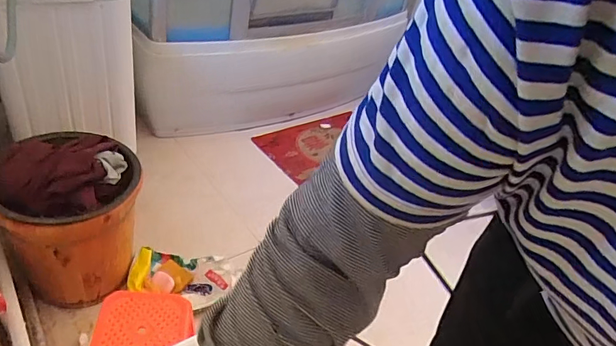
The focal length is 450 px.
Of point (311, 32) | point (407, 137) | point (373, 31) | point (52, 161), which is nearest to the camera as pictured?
point (407, 137)

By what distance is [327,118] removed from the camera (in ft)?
7.554

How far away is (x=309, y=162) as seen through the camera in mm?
2032

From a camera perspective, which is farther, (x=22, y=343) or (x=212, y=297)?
(x=212, y=297)

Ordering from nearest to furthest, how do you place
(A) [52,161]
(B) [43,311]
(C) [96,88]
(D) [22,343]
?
1. (D) [22,343]
2. (A) [52,161]
3. (B) [43,311]
4. (C) [96,88]

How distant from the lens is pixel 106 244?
1.114 metres

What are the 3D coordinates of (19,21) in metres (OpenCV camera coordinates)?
(-0.749, -0.398, 1.061)

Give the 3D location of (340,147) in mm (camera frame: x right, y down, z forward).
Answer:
(21, -17, 310)

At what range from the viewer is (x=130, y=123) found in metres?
1.711

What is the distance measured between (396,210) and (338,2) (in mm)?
1869

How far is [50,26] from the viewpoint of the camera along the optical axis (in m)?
1.117

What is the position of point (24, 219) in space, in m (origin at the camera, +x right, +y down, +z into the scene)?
(-0.650, 0.108, 0.938)

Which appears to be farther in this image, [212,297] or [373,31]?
[373,31]

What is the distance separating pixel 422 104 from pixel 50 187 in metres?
1.043

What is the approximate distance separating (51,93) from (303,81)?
111.1 centimetres

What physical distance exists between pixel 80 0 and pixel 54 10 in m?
0.071

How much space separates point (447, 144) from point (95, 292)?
4.065 feet

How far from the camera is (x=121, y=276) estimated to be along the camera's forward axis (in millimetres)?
1254

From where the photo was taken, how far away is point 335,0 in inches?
77.95

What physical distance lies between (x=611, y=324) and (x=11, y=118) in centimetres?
167.7

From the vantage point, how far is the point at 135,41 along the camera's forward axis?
1455mm

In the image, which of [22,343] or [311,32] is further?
[311,32]

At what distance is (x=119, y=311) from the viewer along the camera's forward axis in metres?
0.987
